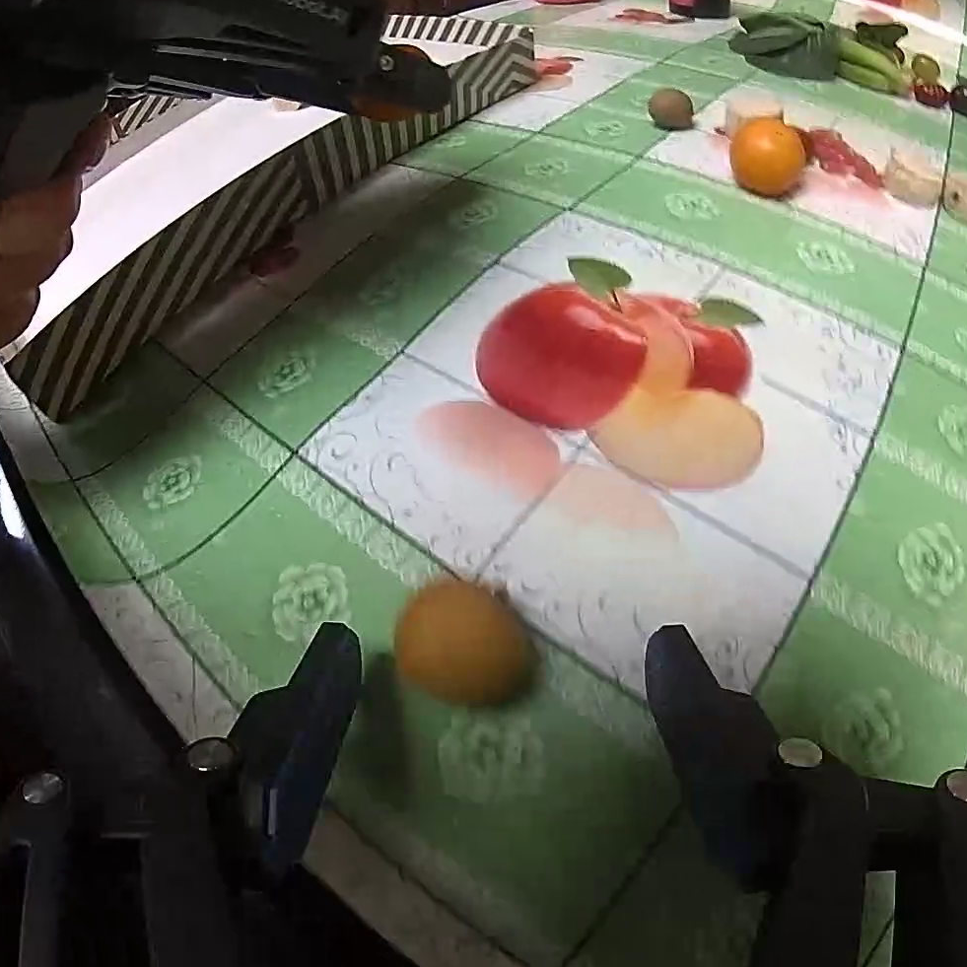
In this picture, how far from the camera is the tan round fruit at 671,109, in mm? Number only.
248
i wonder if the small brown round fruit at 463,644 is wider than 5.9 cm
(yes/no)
No.
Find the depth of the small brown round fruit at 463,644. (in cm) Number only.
11.6
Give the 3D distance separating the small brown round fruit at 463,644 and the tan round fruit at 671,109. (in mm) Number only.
266
